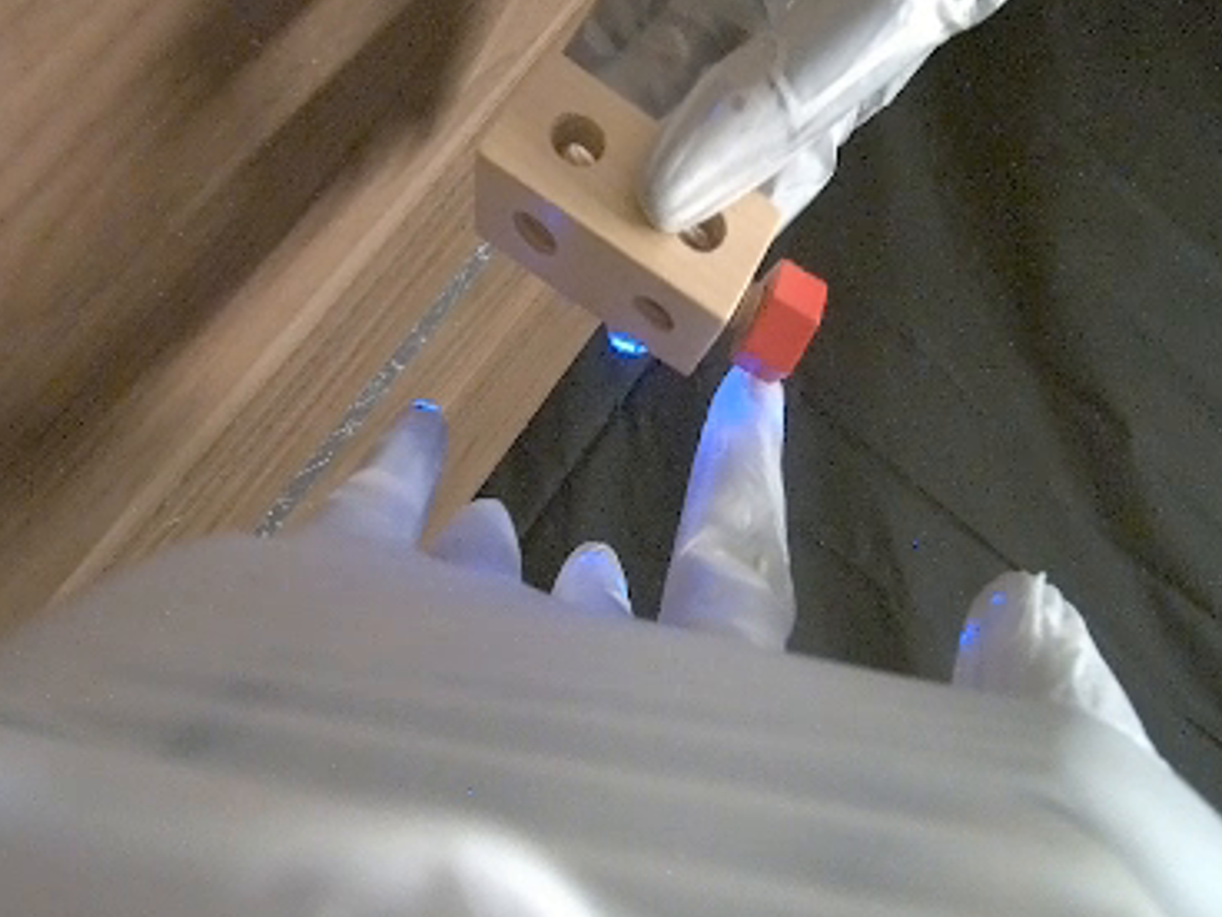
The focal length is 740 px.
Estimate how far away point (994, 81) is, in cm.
77.6
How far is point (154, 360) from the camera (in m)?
0.218
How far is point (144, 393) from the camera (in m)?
0.221
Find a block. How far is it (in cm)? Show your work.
Location: (609, 207)
Edges: (494, 127), (739, 299)
Apparent span = √((739 − 494)² + (299 − 127)²) = 299 px
Physical span ≈ 6.2 cm
Distance from the camera = focal length × physical span / apparent span = 740 × 6.2 / 299 = 15.3 cm
